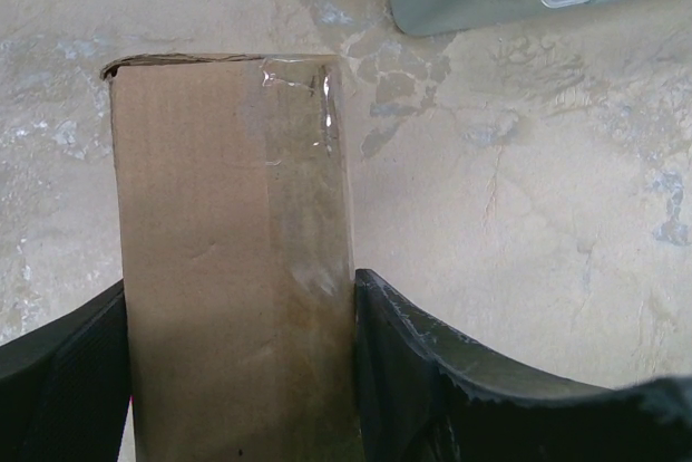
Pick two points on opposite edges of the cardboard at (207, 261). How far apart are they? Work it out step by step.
Actual span ≈ 5.8 cm
Opposite edges: (123, 268), (349, 250)
Apparent span = √((349 − 123)² + (268 − 250)²) = 227 px
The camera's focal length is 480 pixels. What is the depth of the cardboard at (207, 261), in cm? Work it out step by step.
Distance = focal length × actual span ÷ apparent span = 480 × 5.8 ÷ 227 = 12.3 cm
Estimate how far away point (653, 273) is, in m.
0.36
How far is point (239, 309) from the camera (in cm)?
12.2
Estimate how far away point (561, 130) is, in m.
0.35
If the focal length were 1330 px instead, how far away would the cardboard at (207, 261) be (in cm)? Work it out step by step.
Distance = focal length × actual span ÷ apparent span = 1330 × 5.8 ÷ 227 = 34.0 cm
